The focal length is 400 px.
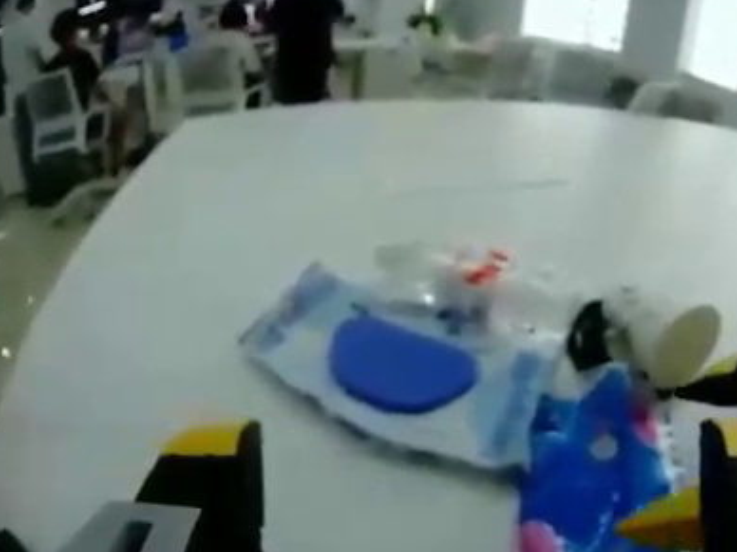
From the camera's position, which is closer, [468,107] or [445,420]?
[445,420]

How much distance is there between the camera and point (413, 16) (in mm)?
2994

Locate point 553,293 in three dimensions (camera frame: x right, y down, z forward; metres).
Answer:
(0.137, 0.014, 0.278)

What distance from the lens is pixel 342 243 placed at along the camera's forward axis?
427 millimetres

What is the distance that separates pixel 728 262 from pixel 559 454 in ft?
1.308

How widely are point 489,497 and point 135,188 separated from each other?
0.662m

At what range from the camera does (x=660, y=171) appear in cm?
62.9

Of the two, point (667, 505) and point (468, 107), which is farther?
point (468, 107)

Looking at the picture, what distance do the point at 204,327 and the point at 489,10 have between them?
17.687ft

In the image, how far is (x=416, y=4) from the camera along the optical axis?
182.12 inches

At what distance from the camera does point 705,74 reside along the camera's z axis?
1698mm

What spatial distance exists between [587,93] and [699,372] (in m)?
2.456

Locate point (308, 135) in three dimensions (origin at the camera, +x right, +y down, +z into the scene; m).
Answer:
(-0.127, -0.269, 0.757)

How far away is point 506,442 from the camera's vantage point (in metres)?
0.212

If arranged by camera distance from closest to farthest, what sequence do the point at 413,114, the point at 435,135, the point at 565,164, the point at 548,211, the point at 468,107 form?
1. the point at 548,211
2. the point at 565,164
3. the point at 435,135
4. the point at 413,114
5. the point at 468,107

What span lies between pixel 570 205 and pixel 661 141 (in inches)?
26.08

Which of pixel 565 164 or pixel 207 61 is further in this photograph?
pixel 207 61

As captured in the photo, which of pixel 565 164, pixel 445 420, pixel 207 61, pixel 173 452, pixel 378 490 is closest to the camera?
pixel 173 452

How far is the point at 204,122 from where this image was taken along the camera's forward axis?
0.920m

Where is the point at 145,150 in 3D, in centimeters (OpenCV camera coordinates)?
(-199.5, -99.5, 298.4)

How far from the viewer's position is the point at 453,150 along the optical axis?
2.204 feet

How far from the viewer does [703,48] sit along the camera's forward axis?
64.69 inches

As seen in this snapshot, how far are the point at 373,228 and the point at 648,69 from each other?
3.000 metres
